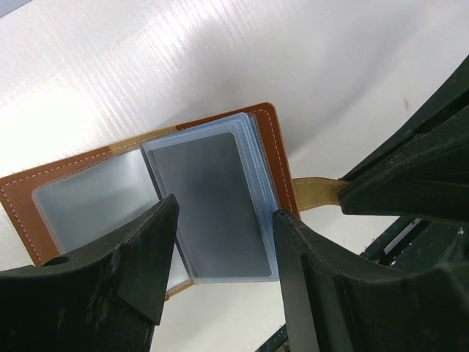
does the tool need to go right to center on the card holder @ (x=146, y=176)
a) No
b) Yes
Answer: a) No
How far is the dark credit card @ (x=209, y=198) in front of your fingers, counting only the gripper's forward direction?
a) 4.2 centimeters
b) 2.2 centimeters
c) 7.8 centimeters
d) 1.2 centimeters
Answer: d) 1.2 centimeters
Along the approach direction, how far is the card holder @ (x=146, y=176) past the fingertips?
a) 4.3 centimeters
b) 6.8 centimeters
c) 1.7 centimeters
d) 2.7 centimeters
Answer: d) 2.7 centimeters
